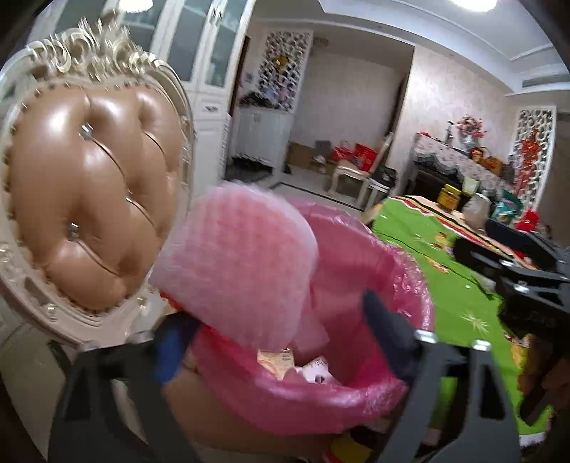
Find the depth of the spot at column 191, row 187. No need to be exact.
53 cm, roughly.
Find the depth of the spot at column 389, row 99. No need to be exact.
293 cm, roughly.
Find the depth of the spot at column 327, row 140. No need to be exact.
374 cm, roughly.
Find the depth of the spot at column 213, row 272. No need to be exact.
9 cm, roughly.
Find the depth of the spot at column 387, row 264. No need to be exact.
24 cm, roughly.
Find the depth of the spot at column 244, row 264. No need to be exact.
9 cm, roughly.
